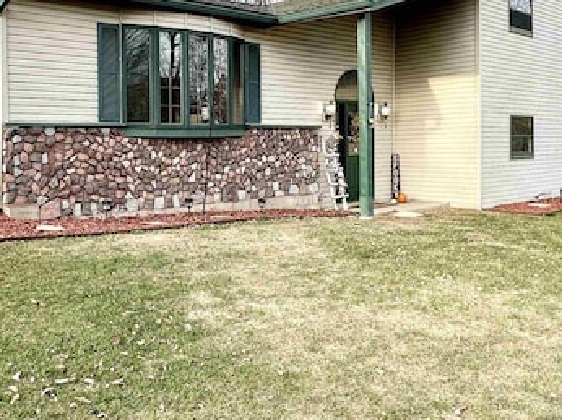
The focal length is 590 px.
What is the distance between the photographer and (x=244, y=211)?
9525mm

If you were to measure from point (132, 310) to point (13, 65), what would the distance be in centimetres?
441

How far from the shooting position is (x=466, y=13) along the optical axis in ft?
34.7

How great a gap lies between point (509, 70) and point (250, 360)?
31.3 ft

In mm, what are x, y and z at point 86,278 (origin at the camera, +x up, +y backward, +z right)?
(-573, -4987, -1652)

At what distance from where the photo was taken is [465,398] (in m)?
3.31

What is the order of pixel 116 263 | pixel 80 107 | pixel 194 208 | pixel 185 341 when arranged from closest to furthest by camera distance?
pixel 185 341 → pixel 116 263 → pixel 80 107 → pixel 194 208

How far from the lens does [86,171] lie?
25.5 ft

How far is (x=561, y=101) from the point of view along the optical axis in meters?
12.9

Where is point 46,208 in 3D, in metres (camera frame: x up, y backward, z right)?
(0.02, -7.44, -3.03)

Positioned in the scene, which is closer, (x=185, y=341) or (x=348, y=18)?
(x=185, y=341)

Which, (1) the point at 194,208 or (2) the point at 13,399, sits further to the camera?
(1) the point at 194,208

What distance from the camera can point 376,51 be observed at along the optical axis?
37.6 ft

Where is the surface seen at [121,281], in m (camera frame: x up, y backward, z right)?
(-0.59, -4.98, -1.35)

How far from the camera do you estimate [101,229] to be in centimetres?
699

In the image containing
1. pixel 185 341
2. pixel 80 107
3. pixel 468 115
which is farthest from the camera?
pixel 468 115

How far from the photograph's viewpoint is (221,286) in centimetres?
508

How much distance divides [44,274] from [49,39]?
380 cm

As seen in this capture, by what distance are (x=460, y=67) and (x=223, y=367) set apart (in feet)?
29.1

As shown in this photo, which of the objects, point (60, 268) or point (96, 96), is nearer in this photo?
point (60, 268)

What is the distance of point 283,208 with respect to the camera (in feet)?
33.4

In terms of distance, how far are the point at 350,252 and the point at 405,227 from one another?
2.00m

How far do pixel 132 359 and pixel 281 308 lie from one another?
140 centimetres
